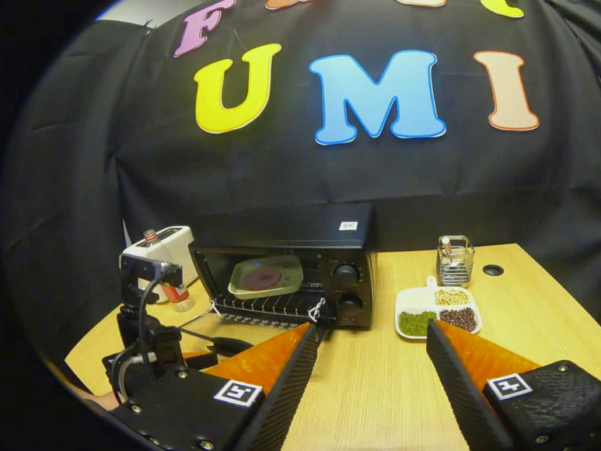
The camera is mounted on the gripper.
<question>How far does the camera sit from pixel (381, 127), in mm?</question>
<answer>~555 mm</answer>
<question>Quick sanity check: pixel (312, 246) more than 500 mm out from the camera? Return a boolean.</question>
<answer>false</answer>
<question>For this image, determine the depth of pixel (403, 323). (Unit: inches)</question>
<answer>~14.9 in</answer>
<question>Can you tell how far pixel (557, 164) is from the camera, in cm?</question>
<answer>~41.0 cm</answer>
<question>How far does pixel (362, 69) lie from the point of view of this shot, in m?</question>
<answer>~0.512 m</answer>
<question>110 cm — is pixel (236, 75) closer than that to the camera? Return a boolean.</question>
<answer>true</answer>
